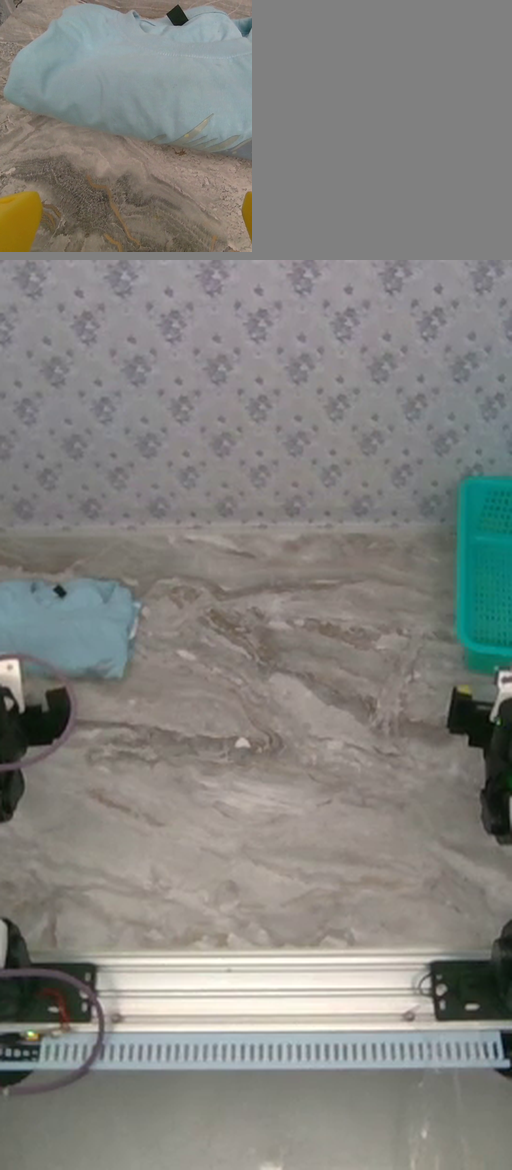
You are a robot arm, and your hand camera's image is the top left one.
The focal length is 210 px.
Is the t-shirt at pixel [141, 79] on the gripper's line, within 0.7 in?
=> No.
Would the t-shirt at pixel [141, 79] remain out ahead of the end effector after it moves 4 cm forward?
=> Yes.
